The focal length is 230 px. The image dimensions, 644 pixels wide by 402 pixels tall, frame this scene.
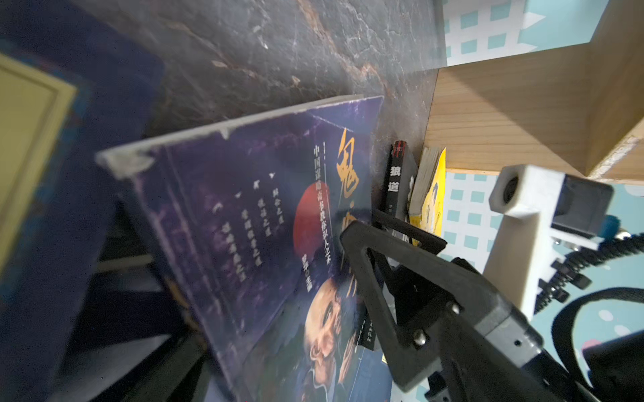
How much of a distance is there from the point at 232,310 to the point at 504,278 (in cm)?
16.4

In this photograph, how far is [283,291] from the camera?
0.333 ft

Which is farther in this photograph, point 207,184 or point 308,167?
point 308,167

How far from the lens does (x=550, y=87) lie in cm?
33.0

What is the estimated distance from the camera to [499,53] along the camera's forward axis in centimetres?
49.4

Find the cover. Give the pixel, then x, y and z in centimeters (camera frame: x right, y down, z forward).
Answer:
(251, 209), at (-2.7, 0.5, 7.9)

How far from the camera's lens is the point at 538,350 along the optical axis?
107mm

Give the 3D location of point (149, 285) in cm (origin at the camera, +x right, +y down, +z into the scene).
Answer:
(-6.2, 3.0, 7.8)

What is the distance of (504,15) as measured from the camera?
1.406 feet

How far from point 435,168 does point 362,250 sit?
0.24 metres

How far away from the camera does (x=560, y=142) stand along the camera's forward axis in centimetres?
30.4

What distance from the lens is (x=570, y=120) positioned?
306mm

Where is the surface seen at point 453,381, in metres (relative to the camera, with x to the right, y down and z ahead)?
(0.046, 0.064, 0.082)

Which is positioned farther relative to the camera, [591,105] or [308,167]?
[591,105]

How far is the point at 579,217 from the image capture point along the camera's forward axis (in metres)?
0.13

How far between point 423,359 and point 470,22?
58.6cm

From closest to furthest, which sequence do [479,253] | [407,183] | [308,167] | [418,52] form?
[308,167]
[407,183]
[418,52]
[479,253]

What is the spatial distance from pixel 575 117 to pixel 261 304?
1.453 feet
